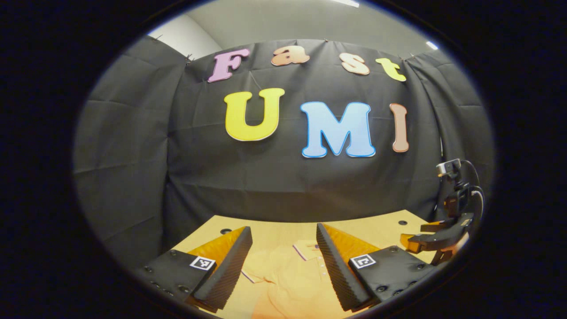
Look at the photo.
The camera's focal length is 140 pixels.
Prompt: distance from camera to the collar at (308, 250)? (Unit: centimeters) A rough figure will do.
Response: approximately 43 centimeters

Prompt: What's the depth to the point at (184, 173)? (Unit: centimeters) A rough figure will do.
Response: approximately 77 centimeters

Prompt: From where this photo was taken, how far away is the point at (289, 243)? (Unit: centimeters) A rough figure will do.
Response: approximately 50 centimeters

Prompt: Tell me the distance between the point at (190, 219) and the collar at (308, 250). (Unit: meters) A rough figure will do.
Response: approximately 0.84 meters

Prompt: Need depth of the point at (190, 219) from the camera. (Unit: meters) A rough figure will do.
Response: approximately 0.78 meters

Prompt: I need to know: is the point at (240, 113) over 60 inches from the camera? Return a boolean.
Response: false

